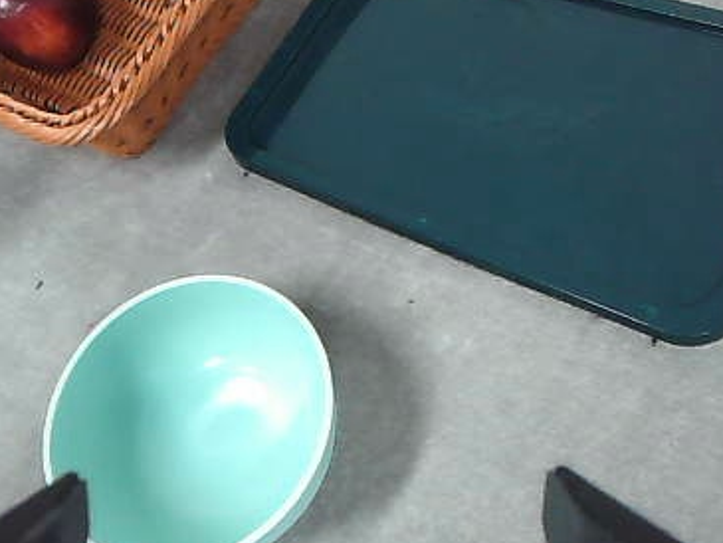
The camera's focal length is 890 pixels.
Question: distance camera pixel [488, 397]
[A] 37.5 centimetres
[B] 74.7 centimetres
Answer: A

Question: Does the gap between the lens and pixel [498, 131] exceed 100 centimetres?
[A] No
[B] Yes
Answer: A

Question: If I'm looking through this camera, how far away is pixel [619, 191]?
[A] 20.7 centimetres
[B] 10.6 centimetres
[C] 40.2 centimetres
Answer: C

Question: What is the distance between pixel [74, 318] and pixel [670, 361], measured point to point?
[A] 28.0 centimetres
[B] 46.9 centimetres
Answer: A

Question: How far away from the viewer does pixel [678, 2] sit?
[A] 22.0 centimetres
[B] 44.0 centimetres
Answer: B

